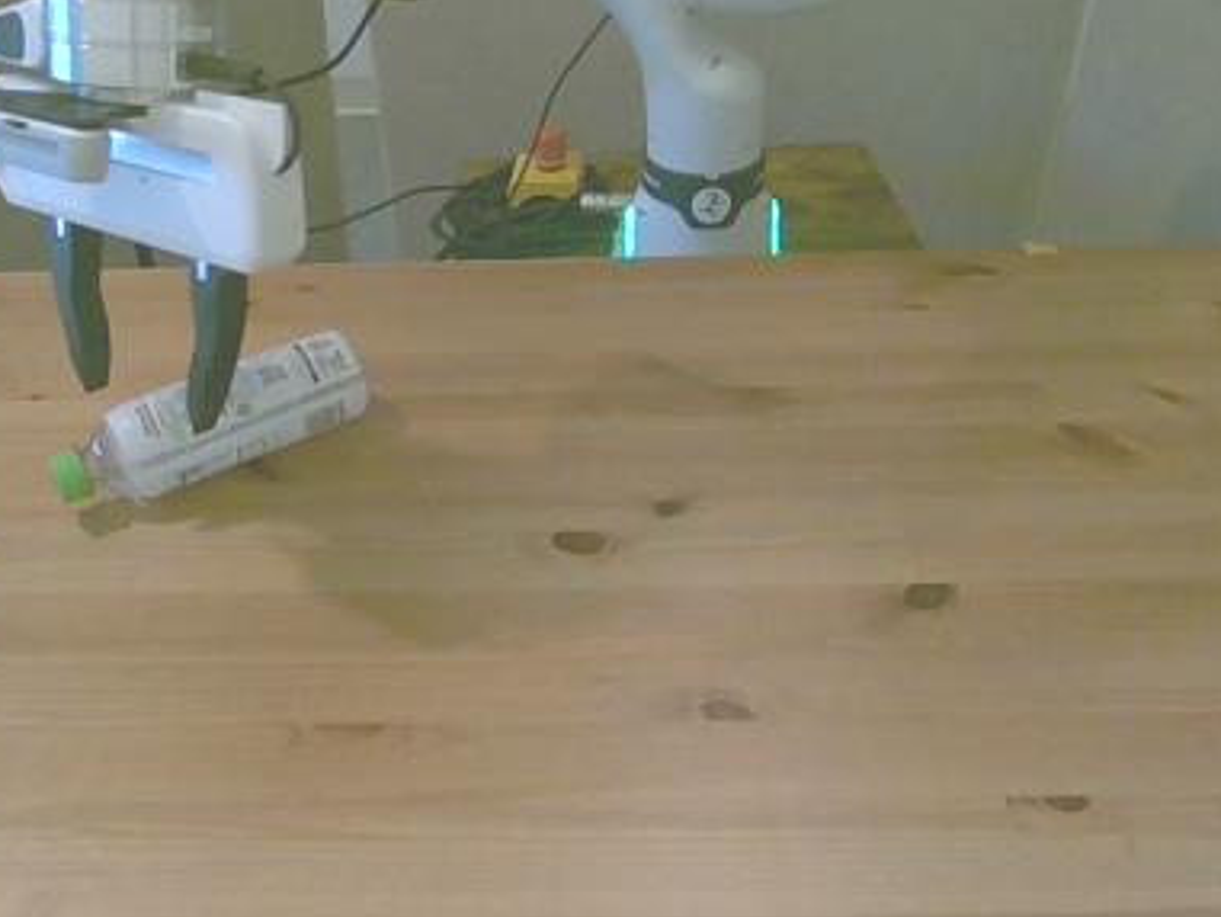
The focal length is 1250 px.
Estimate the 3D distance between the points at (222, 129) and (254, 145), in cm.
1.6
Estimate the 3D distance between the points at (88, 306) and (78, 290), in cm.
1.2
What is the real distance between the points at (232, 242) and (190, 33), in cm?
10.3
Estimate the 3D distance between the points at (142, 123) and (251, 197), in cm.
7.2
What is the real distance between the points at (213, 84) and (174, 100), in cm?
2.0
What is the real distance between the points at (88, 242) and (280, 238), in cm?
14.4
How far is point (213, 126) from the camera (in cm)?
57.6
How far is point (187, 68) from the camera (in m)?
0.594
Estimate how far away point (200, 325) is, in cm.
63.7
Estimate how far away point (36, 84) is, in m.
0.626
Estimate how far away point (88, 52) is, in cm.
58.0
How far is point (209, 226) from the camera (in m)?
0.593
